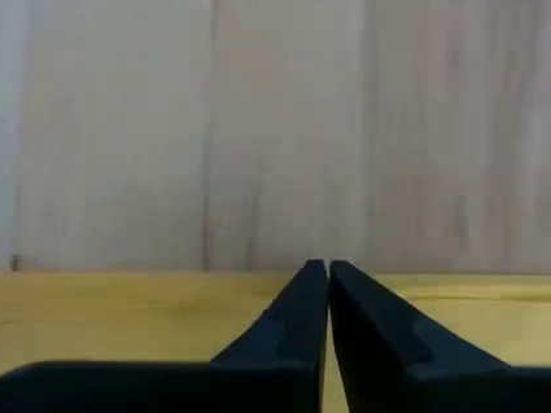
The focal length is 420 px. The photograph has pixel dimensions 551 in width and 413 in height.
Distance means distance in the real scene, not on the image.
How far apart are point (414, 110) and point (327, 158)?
0.032 m

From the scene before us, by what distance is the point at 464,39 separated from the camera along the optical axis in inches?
5.16

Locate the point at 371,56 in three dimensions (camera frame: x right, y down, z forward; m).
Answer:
(0.028, -0.044, 0.121)

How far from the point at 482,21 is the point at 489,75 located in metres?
0.018

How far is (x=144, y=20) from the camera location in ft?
0.341

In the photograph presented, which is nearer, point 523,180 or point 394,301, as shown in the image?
point 394,301

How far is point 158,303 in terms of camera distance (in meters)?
0.101

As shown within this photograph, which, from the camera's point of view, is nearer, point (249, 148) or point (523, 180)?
point (249, 148)

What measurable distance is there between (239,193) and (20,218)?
0.050 m

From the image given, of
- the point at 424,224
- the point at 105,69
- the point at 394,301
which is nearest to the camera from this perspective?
the point at 394,301

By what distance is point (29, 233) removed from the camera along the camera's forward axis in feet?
0.308

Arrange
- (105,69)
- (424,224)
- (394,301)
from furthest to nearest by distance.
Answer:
(424,224)
(105,69)
(394,301)

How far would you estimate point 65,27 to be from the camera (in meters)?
0.099

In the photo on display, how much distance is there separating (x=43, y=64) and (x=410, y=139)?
9.9 centimetres

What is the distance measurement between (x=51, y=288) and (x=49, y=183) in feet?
0.078

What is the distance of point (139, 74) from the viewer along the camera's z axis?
0.103 meters

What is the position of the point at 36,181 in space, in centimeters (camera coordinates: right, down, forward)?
(-5.4, -0.6, 9.5)

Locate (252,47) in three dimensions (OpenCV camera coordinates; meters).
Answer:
(-0.006, -0.042, 0.111)

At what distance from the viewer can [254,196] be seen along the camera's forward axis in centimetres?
10.9

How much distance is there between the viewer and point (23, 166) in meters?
0.095

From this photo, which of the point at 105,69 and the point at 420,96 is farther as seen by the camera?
the point at 420,96

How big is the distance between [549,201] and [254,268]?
101 mm

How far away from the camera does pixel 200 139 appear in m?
0.106
